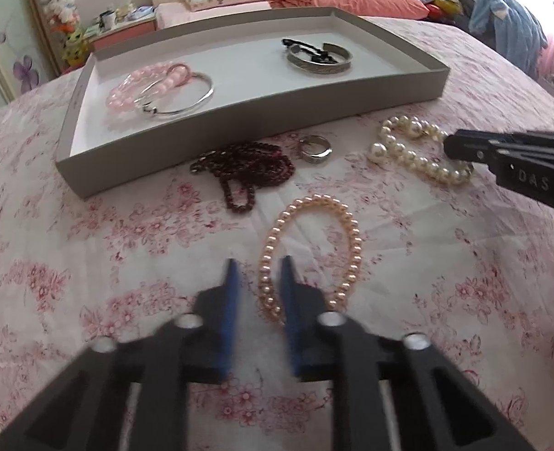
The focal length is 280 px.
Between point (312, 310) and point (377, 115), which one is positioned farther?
point (377, 115)

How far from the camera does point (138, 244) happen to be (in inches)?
5.47

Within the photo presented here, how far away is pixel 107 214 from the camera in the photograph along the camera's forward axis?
0.487ft

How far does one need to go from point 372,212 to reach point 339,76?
0.155 meters

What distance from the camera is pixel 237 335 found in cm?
11.6

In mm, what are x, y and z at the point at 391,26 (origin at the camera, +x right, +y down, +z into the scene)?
(205, -332, 362)

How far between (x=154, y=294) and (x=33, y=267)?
0.092 meters

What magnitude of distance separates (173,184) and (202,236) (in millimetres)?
43

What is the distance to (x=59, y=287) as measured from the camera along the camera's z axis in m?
0.120

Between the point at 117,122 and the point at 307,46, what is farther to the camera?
the point at 307,46

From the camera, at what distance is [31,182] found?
0.532 feet

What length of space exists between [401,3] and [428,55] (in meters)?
1.245

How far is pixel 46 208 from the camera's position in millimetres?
149

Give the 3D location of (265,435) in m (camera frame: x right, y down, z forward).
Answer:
(-0.003, 0.087, 0.092)

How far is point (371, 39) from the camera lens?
10.63 inches

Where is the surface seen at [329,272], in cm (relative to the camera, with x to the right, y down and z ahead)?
(2.6, 2.3, 13.3)

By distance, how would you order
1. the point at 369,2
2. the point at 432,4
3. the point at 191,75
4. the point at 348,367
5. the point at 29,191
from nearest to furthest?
the point at 348,367 → the point at 29,191 → the point at 191,75 → the point at 369,2 → the point at 432,4

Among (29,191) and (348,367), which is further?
(29,191)

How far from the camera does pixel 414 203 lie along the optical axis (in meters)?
0.156

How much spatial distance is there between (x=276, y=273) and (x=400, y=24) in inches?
20.05

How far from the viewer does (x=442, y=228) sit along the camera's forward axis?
0.146 meters

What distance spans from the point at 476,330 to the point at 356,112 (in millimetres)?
170

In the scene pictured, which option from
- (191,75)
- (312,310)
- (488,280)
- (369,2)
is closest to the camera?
(312,310)
